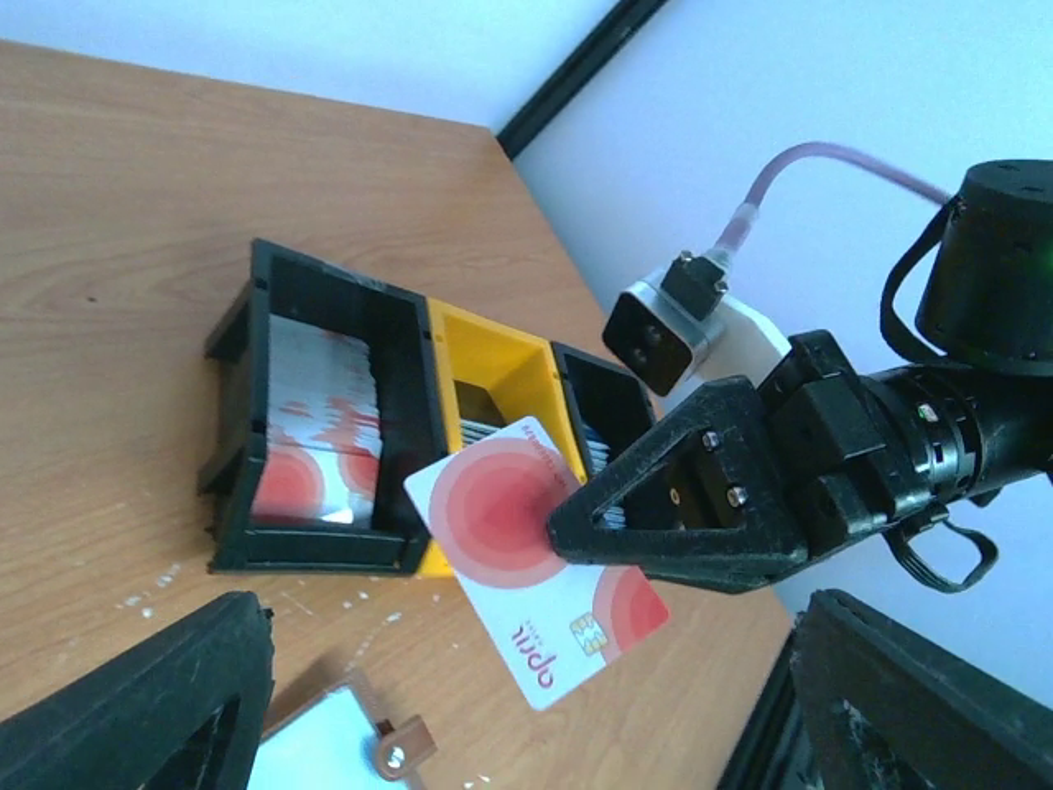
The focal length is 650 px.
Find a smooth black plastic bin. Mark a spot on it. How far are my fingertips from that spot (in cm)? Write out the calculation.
Where the fingertips would meet: at (530, 632), depth ≈ 9.5 cm
Smooth black plastic bin: at (290, 283), depth ≈ 39.7 cm
Ahead = object depth − fingertip depth = 39.7 − 9.5 = 30.2 cm
Right of the fingertips ≈ -14.4 cm
Down from the fingertips ≈ -10.5 cm
Total distance = √(ahead² + right² + down²) = √(30.2² + (-14.4)² + (-10.5)²) = 35.1 cm
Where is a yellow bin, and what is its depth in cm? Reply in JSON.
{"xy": [484, 357], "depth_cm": 50.9}
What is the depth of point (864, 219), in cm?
65.3
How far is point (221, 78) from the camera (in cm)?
53.7
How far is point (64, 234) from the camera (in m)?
0.375
